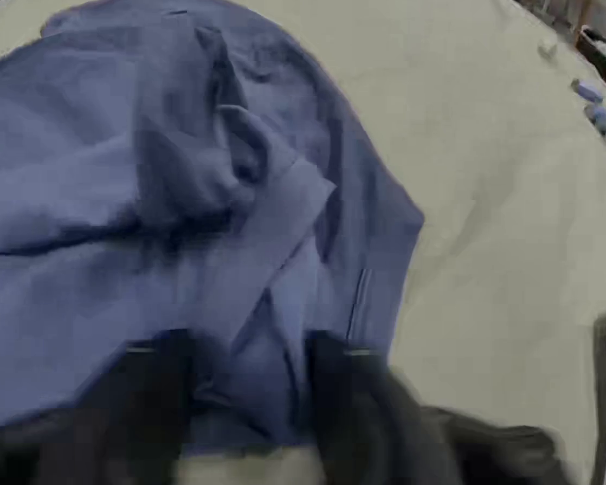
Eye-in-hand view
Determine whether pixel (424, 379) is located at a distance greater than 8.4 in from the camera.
no

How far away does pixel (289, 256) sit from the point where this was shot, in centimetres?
About 10.0 cm.

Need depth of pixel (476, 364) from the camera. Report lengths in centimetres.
The camera is 11.6 cm from pixel (476, 364).

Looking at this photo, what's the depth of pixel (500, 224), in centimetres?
Somewhere near 14.9 cm.

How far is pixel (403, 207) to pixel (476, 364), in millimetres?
Approximately 76 mm.

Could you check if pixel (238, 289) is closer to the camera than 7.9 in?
yes

